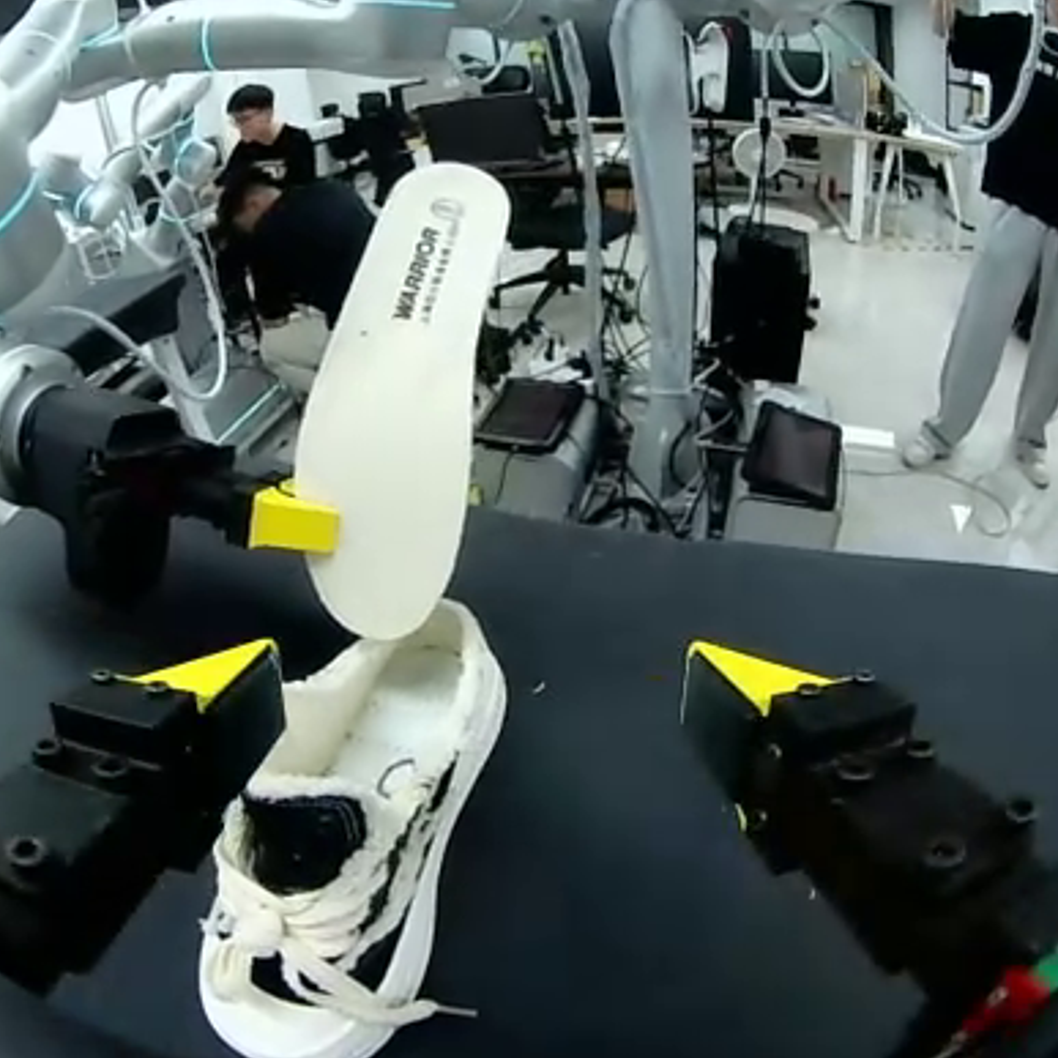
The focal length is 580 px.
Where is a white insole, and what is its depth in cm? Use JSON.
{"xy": [397, 408], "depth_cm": 26.7}
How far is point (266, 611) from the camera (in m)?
0.374
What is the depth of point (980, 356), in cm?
119.6
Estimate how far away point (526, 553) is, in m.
0.391
